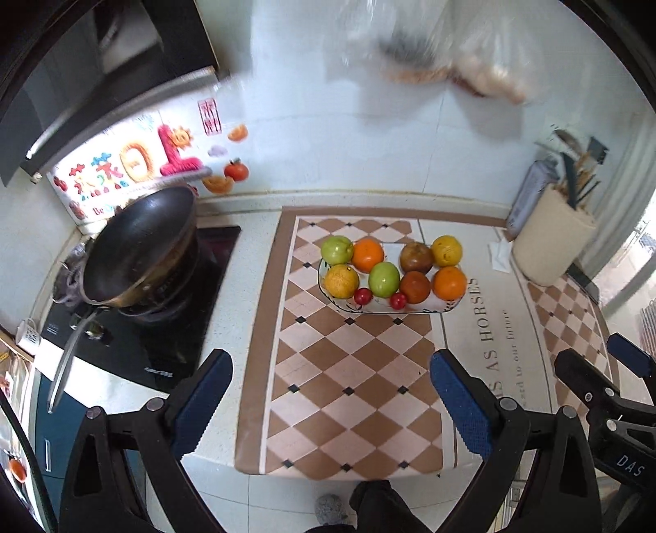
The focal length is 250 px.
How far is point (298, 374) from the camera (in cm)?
36.9
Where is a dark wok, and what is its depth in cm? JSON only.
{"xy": [140, 250], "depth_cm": 45.2}
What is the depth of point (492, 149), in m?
0.431
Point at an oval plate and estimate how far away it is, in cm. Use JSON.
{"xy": [410, 310], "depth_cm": 41.0}
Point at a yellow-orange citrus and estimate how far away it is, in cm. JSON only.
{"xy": [340, 281], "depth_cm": 40.2}
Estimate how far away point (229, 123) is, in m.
0.422
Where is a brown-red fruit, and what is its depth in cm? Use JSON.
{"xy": [415, 287], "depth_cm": 39.2}
